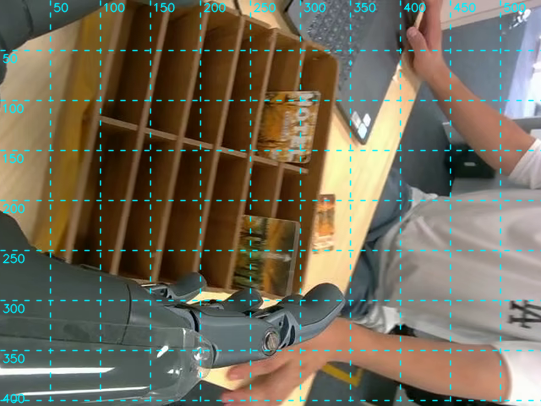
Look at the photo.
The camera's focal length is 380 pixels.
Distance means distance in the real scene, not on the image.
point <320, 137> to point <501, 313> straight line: 417 mm.
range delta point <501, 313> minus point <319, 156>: 223 mm.
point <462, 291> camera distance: 589 mm.
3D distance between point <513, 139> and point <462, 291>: 256 mm.
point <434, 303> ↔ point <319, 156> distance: 412 mm.
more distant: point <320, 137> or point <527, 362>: Point <527, 362>.
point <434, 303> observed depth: 613 mm.
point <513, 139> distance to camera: 620 mm.
